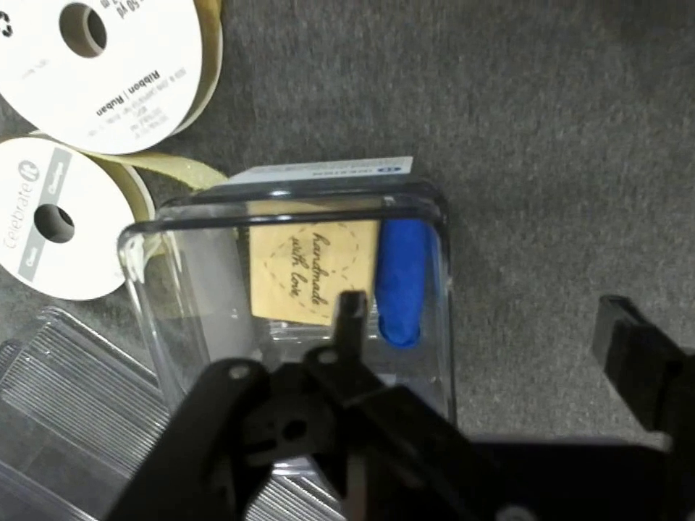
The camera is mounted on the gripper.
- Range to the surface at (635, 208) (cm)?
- 23.1 cm
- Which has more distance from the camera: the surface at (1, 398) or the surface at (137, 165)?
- the surface at (1, 398)
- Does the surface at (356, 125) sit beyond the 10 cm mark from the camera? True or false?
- true
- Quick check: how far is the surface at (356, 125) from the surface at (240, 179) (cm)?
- 5.6 cm
